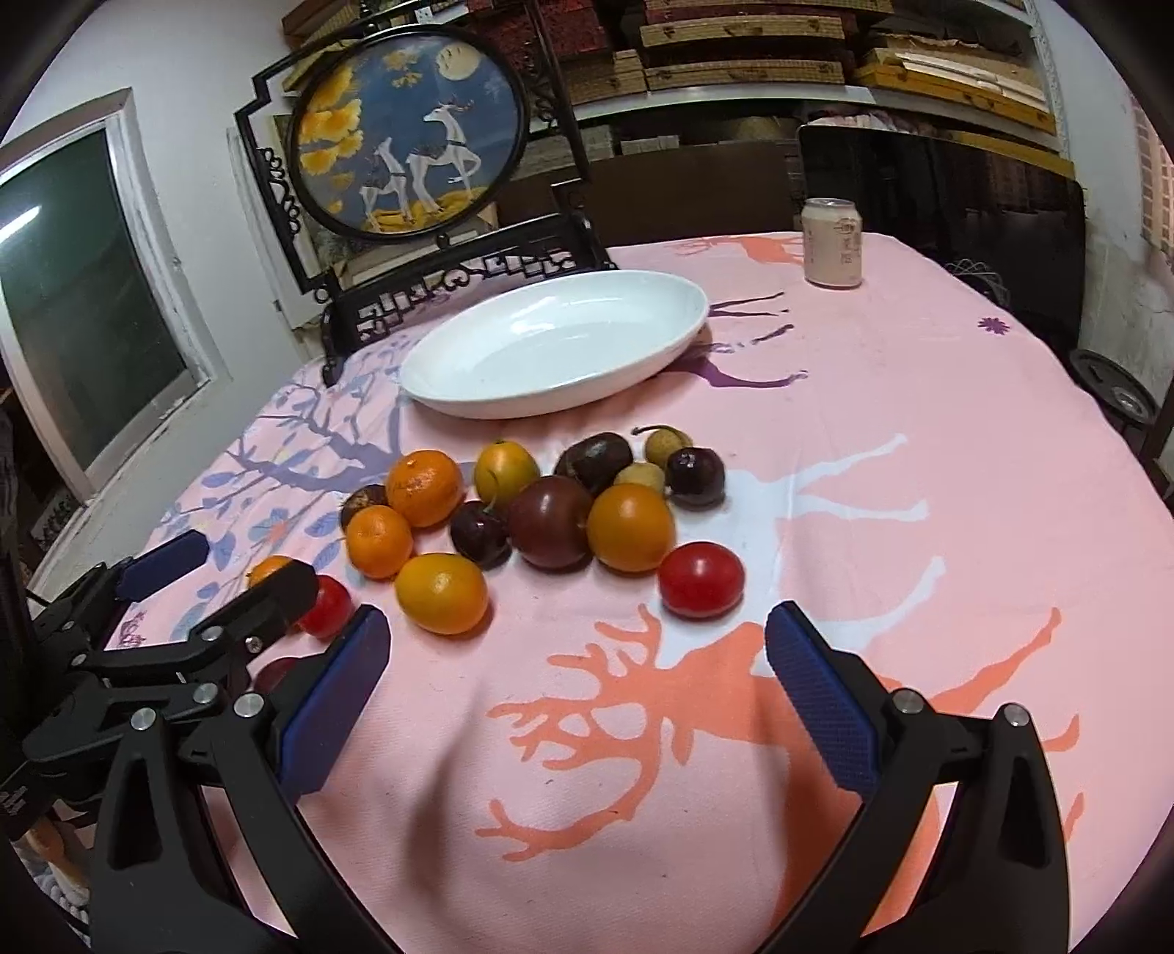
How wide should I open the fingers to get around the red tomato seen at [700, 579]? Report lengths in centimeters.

3.3 centimeters

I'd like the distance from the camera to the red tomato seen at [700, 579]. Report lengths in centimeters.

15.6 centimeters

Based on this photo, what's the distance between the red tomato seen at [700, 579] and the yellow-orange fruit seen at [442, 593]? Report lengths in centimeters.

10.0 centimeters

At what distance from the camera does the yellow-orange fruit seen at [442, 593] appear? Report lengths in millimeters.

171 millimeters

